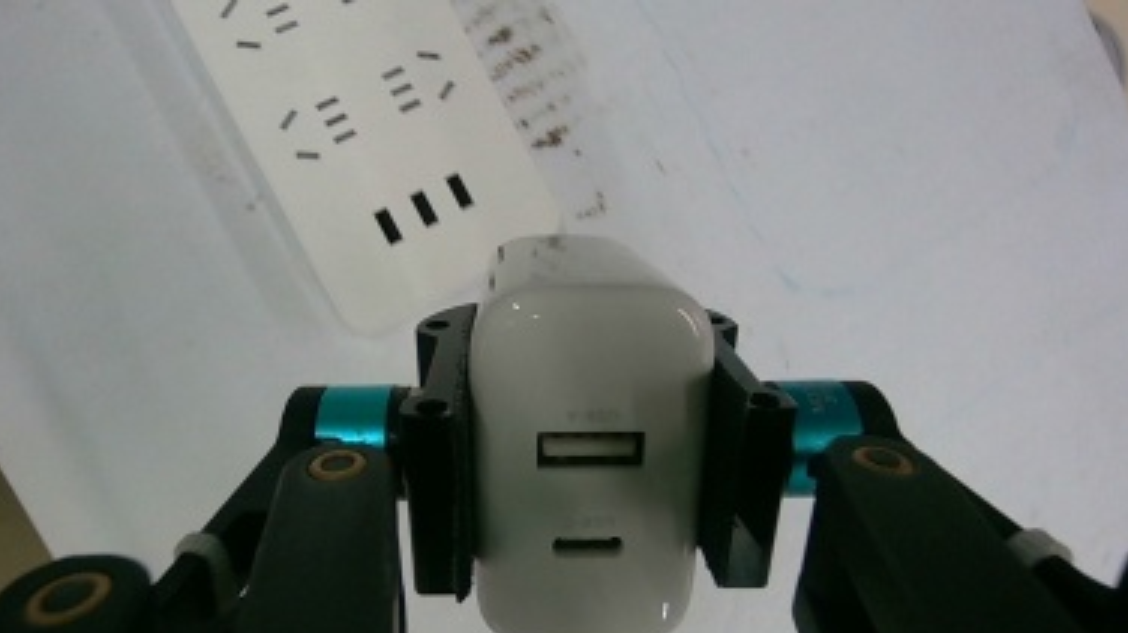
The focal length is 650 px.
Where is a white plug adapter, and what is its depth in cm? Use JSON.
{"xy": [592, 337], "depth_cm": 8.5}
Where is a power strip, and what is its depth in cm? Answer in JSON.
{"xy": [382, 139], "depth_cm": 22.5}
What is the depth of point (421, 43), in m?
0.228
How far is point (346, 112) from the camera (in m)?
0.224
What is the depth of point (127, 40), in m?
0.240
